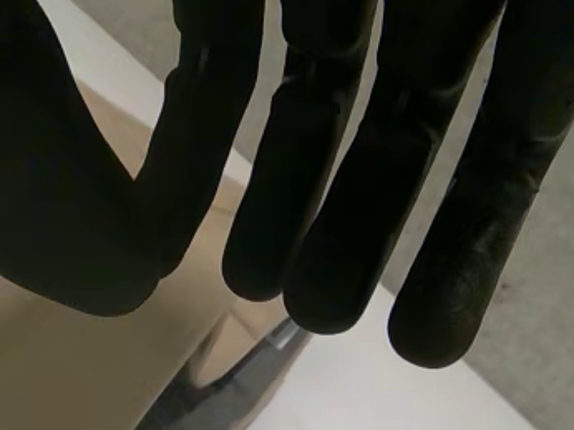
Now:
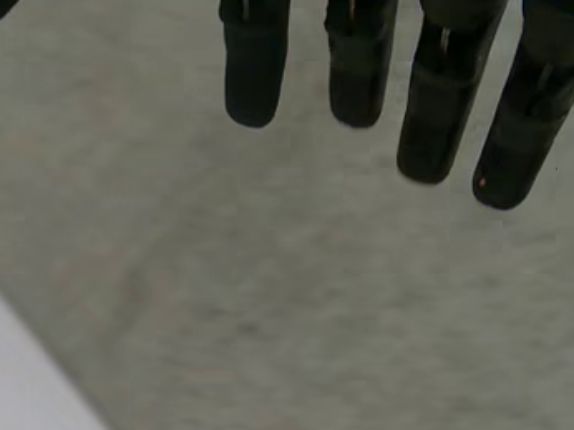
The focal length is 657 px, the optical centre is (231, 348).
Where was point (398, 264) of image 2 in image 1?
out of view
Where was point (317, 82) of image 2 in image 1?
out of view
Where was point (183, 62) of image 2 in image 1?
out of view
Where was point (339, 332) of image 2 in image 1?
out of view
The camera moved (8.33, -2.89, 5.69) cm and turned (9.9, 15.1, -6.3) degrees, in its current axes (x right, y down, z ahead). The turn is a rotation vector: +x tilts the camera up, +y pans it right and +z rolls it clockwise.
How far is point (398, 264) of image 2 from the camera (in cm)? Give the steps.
Match in image 1: out of view, so can't triangulate
Depth by eye ≈ 56.6 cm
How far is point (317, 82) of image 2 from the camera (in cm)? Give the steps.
Match in image 1: out of view, so can't triangulate
Depth by eye ≈ 58.9 cm
